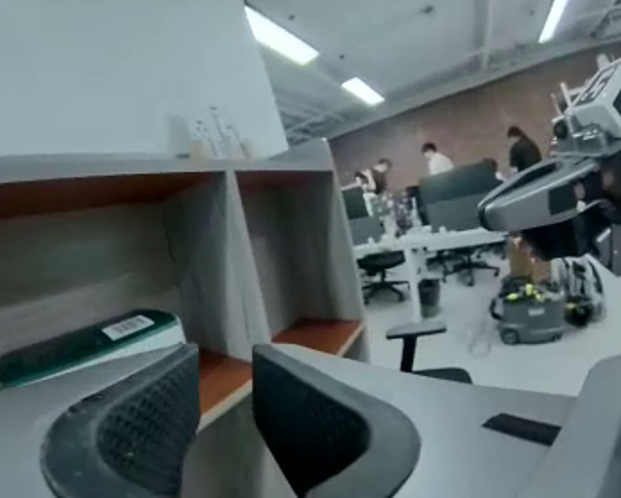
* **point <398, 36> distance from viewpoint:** 288.3 centimetres.
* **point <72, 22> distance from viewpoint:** 19.5 centimetres.
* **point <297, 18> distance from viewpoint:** 208.8 centimetres.
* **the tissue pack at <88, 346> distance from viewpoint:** 17.4 centimetres.
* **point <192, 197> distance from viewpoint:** 28.4 centimetres.
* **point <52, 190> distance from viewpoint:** 14.0 centimetres.
